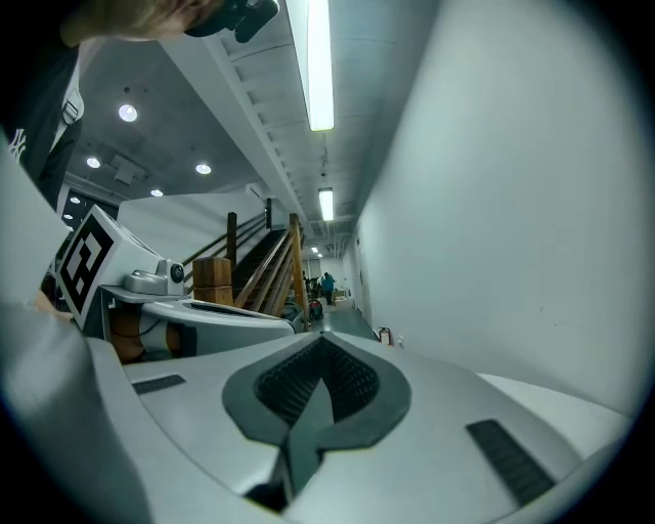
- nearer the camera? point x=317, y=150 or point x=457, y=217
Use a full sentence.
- Between point x=317, y=150 and point x=457, y=217, the one that comes first in depth is point x=457, y=217.
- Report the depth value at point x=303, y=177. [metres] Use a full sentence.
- The depth of point x=303, y=177 is 2.17 m.
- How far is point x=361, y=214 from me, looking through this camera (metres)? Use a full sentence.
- The scene depth at point x=361, y=214 is 2.73 m.
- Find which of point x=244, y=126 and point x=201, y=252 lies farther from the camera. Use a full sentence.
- Of point x=244, y=126 and point x=201, y=252, the camera is farther from point x=201, y=252.
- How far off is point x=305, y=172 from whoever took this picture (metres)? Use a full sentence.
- In this image, the depth of point x=305, y=172 is roughly 2.06 m.
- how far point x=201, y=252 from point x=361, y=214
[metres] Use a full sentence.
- Going straight from point x=201, y=252 to point x=361, y=214 covers 2.88 m.
